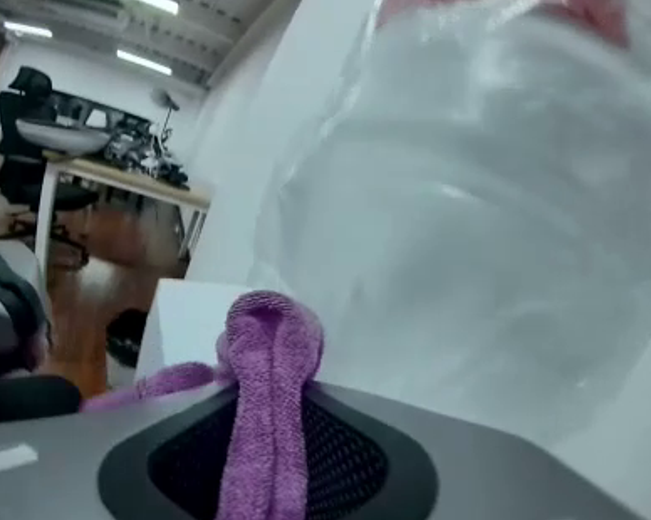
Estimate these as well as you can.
Query: Which one is more distant from the lens: point (395,478) or point (202,291)?
Result: point (202,291)
Query: closest to cam between point (307,96) and point (155,96)?
Result: point (307,96)
Query: depth of point (381,408)
Result: 8.2 cm
